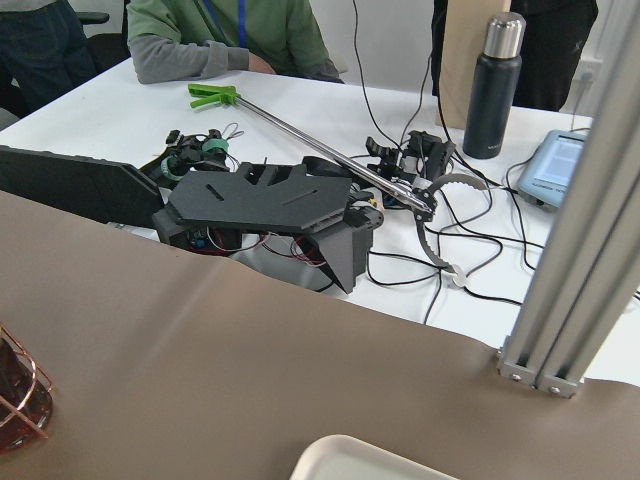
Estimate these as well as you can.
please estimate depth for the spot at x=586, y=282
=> 0.327 m
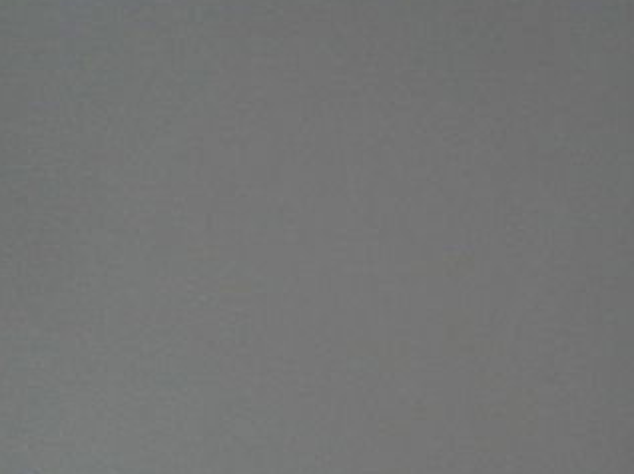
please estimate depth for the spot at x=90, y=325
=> 0.340 m
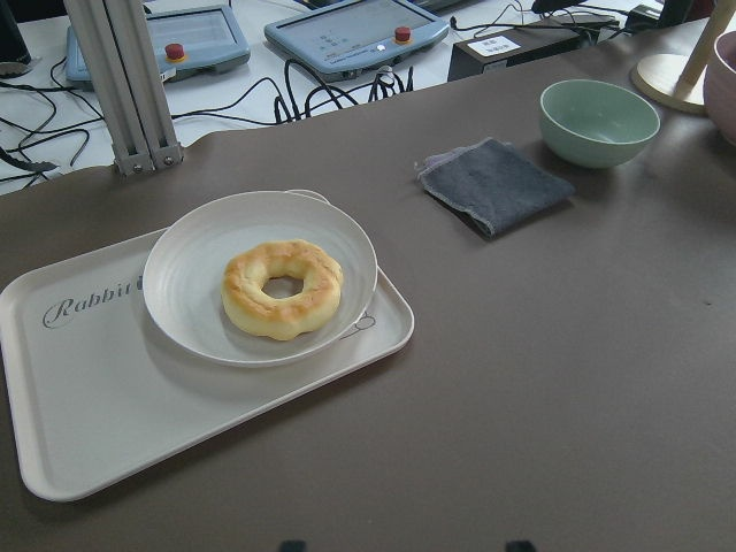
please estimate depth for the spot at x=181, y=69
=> 0.947 m
